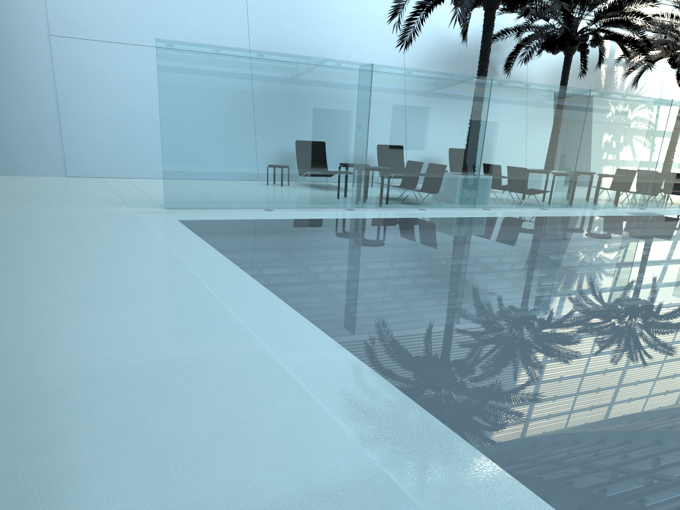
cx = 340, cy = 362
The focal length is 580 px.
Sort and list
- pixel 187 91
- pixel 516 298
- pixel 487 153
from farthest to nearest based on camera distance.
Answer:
pixel 487 153 > pixel 187 91 > pixel 516 298

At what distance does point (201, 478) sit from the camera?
8.17 feet

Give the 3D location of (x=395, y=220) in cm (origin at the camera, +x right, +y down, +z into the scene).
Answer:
(103, -263, 1071)

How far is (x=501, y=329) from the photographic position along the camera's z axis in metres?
4.85

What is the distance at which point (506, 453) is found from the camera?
2927 mm

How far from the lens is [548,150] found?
524 inches

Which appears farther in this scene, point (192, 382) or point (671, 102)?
point (671, 102)

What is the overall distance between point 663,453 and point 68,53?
16084mm

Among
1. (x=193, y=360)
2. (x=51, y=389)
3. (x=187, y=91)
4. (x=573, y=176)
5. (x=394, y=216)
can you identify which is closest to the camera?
(x=51, y=389)

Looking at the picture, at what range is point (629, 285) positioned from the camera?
21.9ft

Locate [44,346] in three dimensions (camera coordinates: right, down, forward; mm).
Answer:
(-1949, -108, 3814)

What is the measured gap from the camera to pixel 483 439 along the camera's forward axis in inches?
120

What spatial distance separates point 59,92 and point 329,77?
773cm

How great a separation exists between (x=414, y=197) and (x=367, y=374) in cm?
929

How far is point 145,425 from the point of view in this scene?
9.51 feet

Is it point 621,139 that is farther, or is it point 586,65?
point 586,65

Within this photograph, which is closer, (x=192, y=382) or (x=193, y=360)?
(x=192, y=382)

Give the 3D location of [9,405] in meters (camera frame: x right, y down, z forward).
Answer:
(-1.72, 0.22, 3.02)

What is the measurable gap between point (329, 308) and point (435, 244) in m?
3.97

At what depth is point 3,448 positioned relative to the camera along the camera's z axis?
8.62ft

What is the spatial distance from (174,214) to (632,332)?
24.7ft

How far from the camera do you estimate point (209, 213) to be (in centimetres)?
1009

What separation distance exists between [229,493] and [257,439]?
468mm
